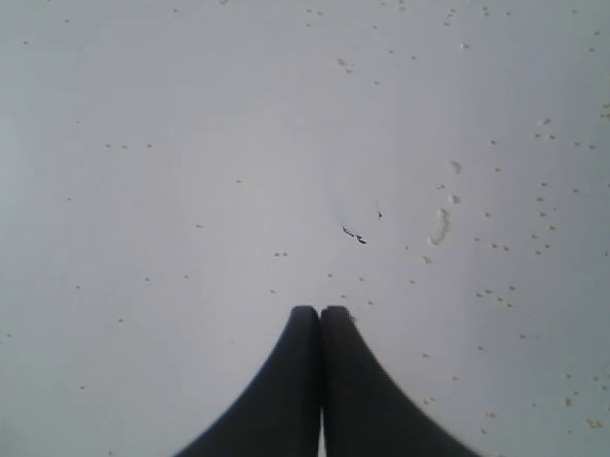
Prompt: How much is the distance from the spot at (276, 103) to the spot at (346, 45), in millimeters? No need to be exact. Format: JSON
Response: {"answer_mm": 47}

Prompt: please estimate depth for the spot at (60, 133)
[millimeters] No need to be exact. Format: JSON
Response: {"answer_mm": 297}

Prompt: how far away is the spot at (343, 193) from the camera in this shot
[millimeters] No need to be exact. Format: JSON
Response: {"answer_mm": 259}

Prompt: Give me the depth of the spot at (346, 45). [millimeters] No need to be exact. Format: JSON
Response: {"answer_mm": 258}

